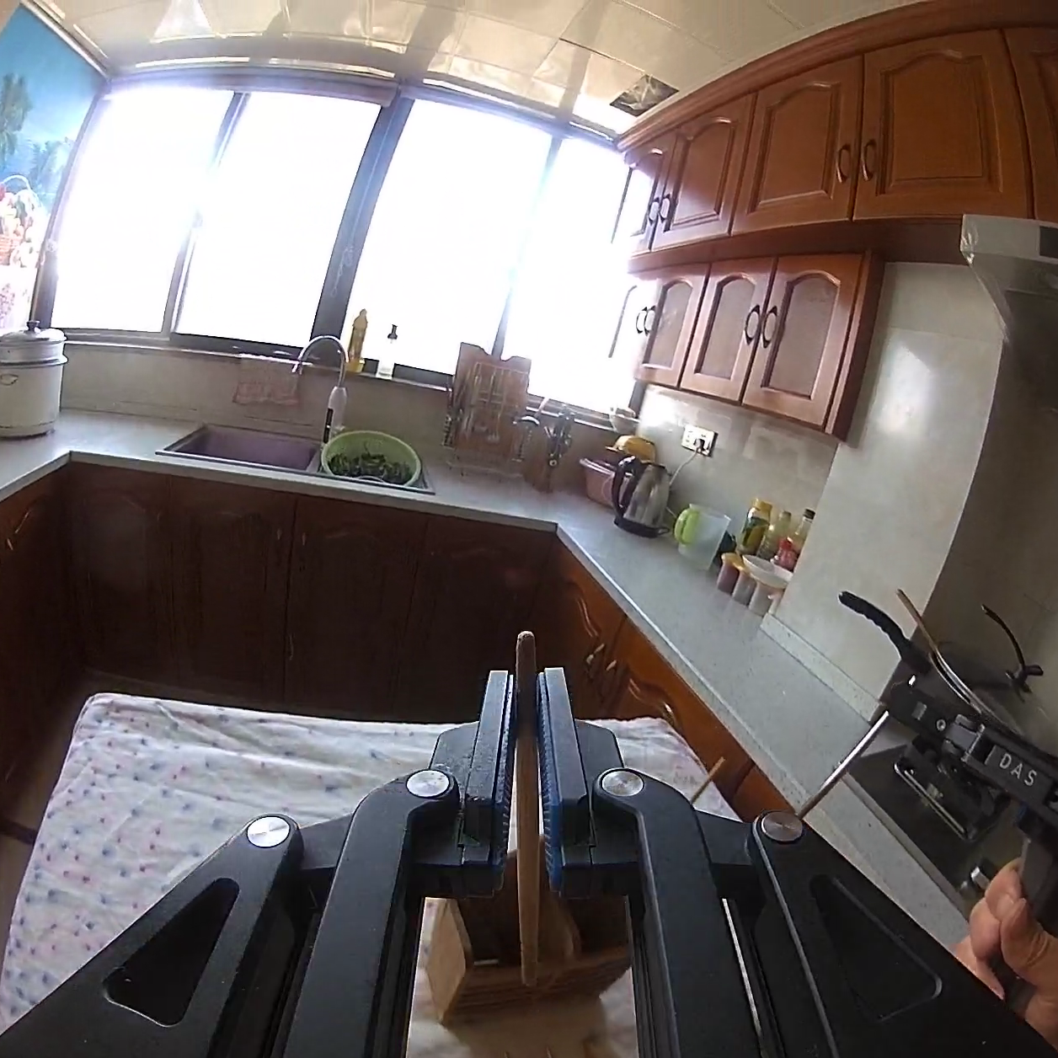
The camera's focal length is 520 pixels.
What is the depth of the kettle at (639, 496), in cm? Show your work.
True size ≈ 18.1 cm
Endpoints: (611, 491), (667, 501)
Apparent size = sqrt((667 - 611)^2 + (501 - 491)^2) = 57 px
Depth = focal length * true size / apparent size = 520 * 18.1 / 57 = 165.1 cm
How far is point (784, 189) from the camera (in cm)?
87.1
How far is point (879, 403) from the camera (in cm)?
83.8
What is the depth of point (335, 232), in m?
1.637
